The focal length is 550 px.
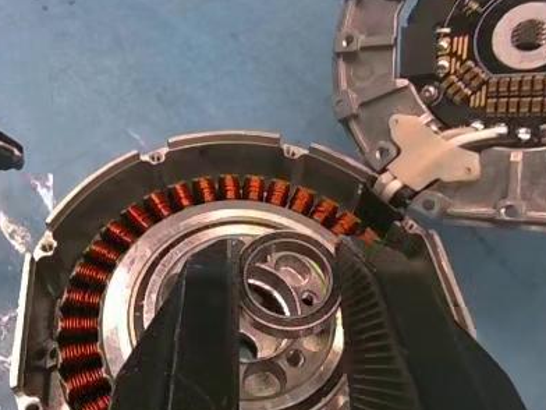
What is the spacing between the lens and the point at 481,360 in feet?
0.228

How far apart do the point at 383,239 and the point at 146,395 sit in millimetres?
80

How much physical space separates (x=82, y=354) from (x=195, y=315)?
43mm

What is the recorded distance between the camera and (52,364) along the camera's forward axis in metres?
0.101

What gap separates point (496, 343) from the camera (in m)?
0.158

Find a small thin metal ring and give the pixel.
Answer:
(287, 283)

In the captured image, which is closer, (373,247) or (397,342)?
(397,342)

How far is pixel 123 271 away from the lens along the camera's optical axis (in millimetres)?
113

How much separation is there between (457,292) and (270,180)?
0.161ft

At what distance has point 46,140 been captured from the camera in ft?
0.560

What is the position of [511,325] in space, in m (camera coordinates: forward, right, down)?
(0.162, 0.067, 0.034)

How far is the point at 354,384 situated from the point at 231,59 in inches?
5.78

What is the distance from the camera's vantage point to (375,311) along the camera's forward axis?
0.078 metres

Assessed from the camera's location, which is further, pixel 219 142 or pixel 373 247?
pixel 219 142

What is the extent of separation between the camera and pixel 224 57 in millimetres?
204

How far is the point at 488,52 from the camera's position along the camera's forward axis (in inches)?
5.02

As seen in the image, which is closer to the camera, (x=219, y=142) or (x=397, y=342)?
(x=397, y=342)

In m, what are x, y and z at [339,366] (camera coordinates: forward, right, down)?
(0.105, 0.012, 0.030)
